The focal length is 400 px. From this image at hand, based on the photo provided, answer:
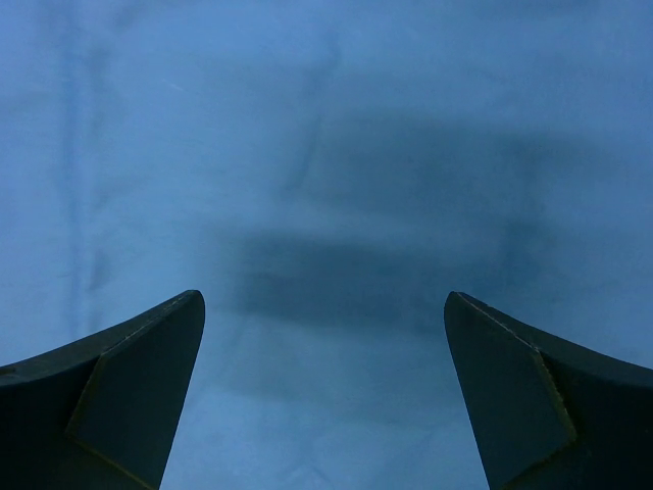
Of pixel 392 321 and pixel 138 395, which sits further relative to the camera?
pixel 392 321

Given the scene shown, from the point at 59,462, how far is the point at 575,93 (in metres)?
0.191

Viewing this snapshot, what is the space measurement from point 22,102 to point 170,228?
0.252ft

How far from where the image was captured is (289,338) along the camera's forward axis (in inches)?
7.35

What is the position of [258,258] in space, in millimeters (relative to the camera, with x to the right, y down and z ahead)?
(-29, 7, 177)

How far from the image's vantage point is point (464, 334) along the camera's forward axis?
127 millimetres

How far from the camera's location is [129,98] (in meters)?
0.160

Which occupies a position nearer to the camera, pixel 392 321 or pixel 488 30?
pixel 488 30

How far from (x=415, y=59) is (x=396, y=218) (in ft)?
0.203

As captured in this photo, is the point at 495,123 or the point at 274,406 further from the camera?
the point at 274,406

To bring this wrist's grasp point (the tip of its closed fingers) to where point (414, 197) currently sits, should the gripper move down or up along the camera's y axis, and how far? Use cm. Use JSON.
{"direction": "up", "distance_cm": 3.8}

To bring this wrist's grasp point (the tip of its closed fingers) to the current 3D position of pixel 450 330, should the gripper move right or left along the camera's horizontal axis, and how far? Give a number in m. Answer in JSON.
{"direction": "right", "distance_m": 0.048}

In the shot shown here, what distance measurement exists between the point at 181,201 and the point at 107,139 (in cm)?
3.9

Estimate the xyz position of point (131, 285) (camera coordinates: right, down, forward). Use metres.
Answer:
(-0.088, 0.019, 0.183)

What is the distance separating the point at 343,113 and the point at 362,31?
3.0 centimetres

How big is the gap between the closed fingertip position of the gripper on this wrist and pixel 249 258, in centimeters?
4.2

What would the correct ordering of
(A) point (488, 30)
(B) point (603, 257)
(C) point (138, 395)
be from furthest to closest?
(B) point (603, 257) > (A) point (488, 30) > (C) point (138, 395)

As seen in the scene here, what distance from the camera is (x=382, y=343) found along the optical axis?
0.185 meters

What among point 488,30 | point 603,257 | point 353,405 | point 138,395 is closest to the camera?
point 138,395

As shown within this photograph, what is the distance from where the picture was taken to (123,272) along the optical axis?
181 millimetres

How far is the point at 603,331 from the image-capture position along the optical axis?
0.178 m

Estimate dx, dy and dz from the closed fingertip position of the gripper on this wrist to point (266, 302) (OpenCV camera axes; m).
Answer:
(-0.023, 0.008, 0.033)

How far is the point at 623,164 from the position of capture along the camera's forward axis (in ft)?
0.519

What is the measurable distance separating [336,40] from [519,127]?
79 mm

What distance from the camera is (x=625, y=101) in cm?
15.2

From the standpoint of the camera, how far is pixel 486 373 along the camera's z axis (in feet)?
0.359

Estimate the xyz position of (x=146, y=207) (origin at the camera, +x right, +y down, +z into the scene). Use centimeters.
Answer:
(-7.7, -1.5, 17.2)
